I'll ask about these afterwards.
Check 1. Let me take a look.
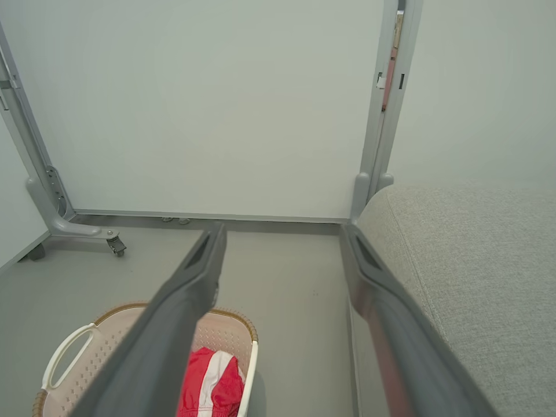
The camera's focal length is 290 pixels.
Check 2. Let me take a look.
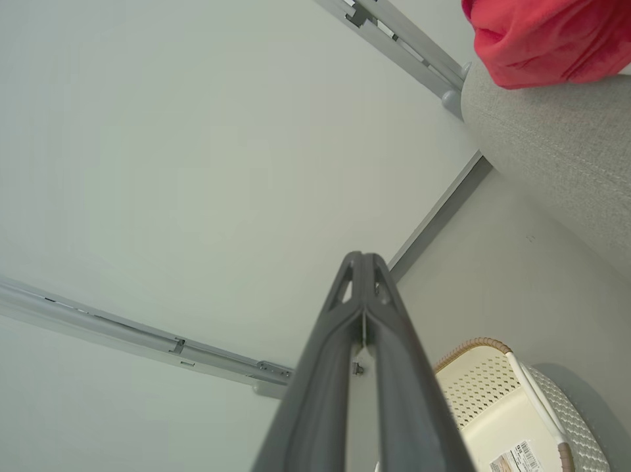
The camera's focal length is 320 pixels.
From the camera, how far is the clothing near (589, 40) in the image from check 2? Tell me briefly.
About 16.9 centimetres.
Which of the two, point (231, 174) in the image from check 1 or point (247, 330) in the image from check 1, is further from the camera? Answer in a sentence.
Point (231, 174) in the image from check 1 lies farther out.
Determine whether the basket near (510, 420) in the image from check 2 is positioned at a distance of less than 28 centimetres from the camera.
No.
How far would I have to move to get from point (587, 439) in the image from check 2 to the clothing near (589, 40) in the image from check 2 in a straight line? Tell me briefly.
38.8 centimetres or so.
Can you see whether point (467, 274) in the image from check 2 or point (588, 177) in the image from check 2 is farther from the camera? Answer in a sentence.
Point (467, 274) in the image from check 2, it's more distant.
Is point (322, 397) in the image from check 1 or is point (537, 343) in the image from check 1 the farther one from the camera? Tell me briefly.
Point (322, 397) in the image from check 1, by depth.
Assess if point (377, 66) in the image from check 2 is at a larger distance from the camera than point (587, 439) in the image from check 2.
Yes.
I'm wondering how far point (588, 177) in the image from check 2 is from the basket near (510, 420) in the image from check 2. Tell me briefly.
Best guess: 45.1 centimetres.
